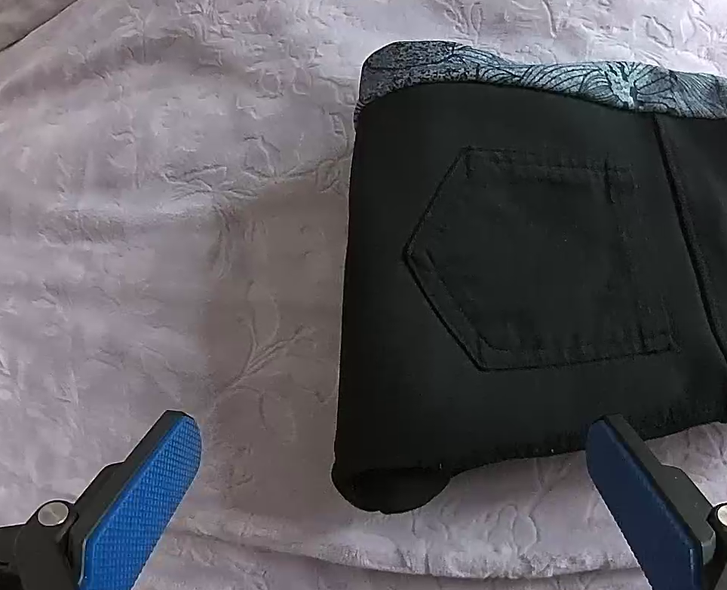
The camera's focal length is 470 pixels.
> Find the depth of the spot at pixel (59, 361). Answer in m. Round it.
0.28
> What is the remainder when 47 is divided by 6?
Five
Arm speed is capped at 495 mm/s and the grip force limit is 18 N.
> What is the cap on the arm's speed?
The arm's speed is capped at 495 mm/s.
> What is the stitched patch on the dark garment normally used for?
Holding small items
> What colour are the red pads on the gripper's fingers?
Blue
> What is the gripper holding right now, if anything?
Nothing
